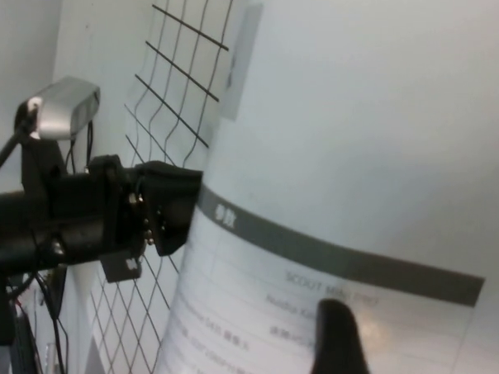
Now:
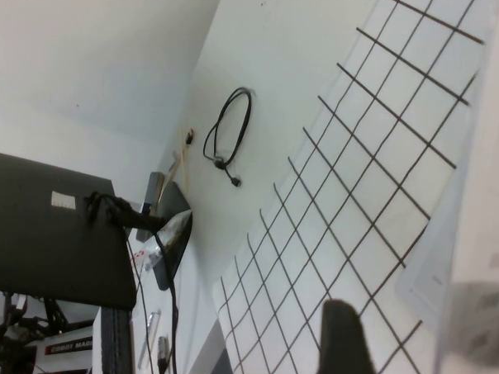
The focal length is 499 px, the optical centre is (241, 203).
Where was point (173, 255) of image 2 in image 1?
[55, 283]
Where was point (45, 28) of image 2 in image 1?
out of view
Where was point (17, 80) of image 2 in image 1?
out of view
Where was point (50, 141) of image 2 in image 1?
out of view
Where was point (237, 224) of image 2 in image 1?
hidden
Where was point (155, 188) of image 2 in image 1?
hidden
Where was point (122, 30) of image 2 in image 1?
out of view
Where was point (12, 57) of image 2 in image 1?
out of view
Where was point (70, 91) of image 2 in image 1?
out of view
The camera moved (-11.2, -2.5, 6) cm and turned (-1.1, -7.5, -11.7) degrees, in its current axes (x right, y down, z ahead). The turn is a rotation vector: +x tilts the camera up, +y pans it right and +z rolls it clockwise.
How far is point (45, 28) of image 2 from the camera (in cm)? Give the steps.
Match in image 1: out of view, so can't triangulate
Depth ≈ 118.4 cm
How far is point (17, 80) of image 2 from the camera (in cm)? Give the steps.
Match in image 1: out of view, so can't triangulate
Depth ≈ 126.5 cm
